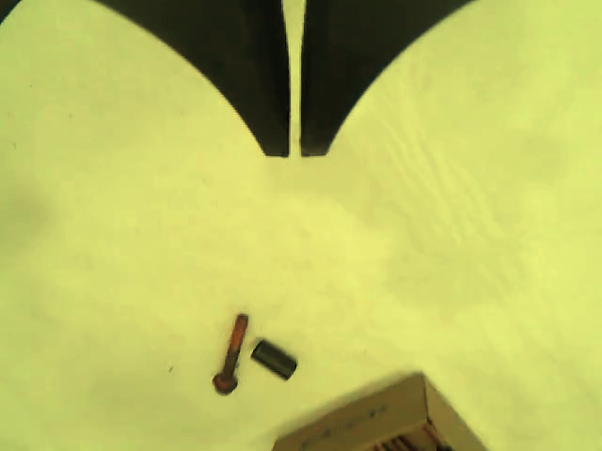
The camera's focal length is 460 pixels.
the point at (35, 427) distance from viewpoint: 62 centimeters
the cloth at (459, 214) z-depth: 33 centimeters
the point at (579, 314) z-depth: 34 centimeters
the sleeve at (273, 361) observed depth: 42 centimeters
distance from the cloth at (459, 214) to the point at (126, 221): 27 centimeters
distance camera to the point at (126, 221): 40 centimeters
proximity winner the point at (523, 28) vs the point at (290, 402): The point at (523, 28)
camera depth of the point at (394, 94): 30 centimeters
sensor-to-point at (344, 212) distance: 35 centimeters
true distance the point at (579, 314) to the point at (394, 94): 21 centimeters
